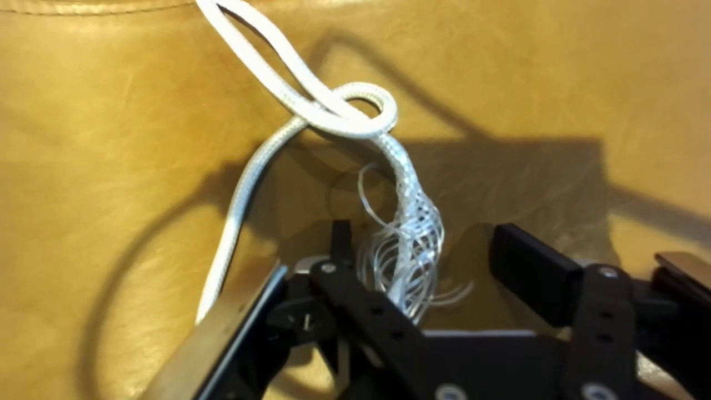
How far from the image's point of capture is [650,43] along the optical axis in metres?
0.165

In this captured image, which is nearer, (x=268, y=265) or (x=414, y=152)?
(x=268, y=265)

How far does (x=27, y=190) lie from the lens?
0.527ft

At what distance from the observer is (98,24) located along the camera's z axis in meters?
0.168

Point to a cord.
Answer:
(356, 129)

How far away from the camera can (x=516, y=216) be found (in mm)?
168

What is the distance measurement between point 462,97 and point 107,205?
151 millimetres

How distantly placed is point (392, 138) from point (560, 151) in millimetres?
69

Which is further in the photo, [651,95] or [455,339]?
[651,95]

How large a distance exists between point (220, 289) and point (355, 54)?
0.367 feet

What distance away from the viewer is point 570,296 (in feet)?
0.396

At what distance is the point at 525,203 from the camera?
0.167 metres

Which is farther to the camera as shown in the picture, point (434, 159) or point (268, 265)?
point (434, 159)

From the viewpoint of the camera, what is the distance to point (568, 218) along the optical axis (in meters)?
0.167

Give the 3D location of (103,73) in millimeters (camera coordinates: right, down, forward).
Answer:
(-103, -52, 168)

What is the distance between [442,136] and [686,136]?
3.89 inches

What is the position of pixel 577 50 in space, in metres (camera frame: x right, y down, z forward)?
(0.091, -0.061, 0.167)

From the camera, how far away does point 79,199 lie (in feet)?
0.536
